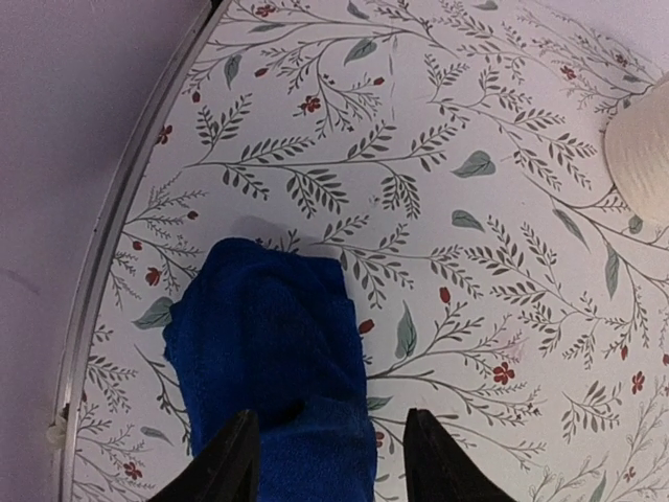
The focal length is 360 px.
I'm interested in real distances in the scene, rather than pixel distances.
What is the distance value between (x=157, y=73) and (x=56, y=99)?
112 mm

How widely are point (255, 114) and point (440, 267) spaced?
157 mm

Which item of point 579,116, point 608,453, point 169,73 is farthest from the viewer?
point 169,73

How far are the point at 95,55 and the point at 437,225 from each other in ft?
0.888

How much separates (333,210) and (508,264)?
11.5 centimetres

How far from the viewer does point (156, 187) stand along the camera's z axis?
0.220m

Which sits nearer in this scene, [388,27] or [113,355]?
[113,355]

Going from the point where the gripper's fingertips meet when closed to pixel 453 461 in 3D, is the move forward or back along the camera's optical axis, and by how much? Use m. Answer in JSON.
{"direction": "back", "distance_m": 0.029}

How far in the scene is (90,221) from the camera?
0.797 feet

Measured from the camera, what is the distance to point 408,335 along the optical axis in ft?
0.656

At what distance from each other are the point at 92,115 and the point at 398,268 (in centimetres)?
24.9

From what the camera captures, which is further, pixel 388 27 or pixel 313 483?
pixel 388 27

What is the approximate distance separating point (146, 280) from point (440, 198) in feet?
0.639

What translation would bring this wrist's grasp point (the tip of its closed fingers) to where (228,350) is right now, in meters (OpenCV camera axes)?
(-0.045, -0.006, 0.053)

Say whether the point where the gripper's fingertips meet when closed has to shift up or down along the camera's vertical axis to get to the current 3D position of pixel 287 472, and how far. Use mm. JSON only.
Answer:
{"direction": "down", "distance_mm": 41}

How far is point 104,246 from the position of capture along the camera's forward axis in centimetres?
22.2

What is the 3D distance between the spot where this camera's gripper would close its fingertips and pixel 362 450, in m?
0.072

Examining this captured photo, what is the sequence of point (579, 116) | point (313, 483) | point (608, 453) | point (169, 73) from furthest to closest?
point (169, 73) > point (579, 116) > point (608, 453) > point (313, 483)

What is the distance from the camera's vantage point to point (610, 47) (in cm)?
24.0

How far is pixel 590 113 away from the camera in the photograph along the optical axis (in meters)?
0.225

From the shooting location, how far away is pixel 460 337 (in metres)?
0.199

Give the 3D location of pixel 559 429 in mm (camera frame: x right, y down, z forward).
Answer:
(154, 123, 184)

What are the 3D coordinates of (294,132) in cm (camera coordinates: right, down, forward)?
(-2.4, -7.5, 22.5)

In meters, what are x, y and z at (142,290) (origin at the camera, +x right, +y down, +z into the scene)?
(-0.122, 0.029, 0.208)

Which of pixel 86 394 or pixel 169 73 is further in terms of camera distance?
pixel 169 73

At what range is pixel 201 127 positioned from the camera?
0.228 m

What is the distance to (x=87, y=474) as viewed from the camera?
0.600ft
